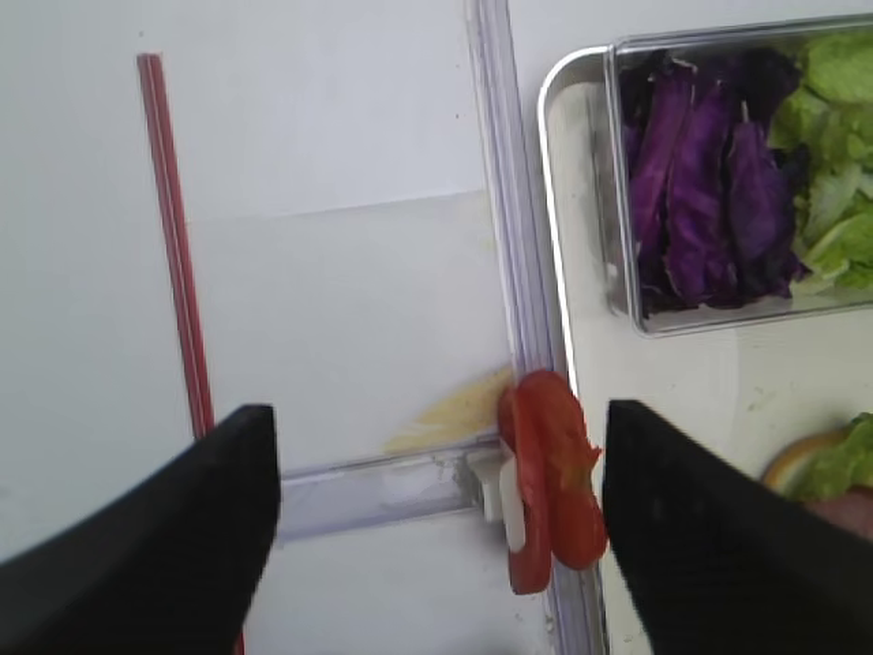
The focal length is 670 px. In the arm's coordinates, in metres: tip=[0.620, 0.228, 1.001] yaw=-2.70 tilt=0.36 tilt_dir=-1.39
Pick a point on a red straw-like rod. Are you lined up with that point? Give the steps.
Red straw-like rod: at (153, 82)
Going straight down, the gripper lands at: (393, 338)
Error right in the picture: about -0.115 m
Error up in the picture: about 0.125 m
Picture right, in the arm's axes = (cos(yaw), sin(yaw)) = (cos(-2.70), sin(-2.70)) = (-0.904, -0.427)
Picture up, in the arm's axes = (-sin(yaw), cos(yaw)) = (0.427, -0.904)
Move = error right * picture right + error up * picture up = -0.115 * (-0.904, -0.427) + 0.125 * (0.427, -0.904) = (0.157, -0.064) m
Goal = tip + move = (0.620, 0.228) + (0.157, -0.064) = (0.777, 0.164) m
Distance to move = sqrt(0.157^2 + (-0.064)^2) = 0.170 m
Lined up (within 0.02 m)? 0.170 >= 0.02, so no
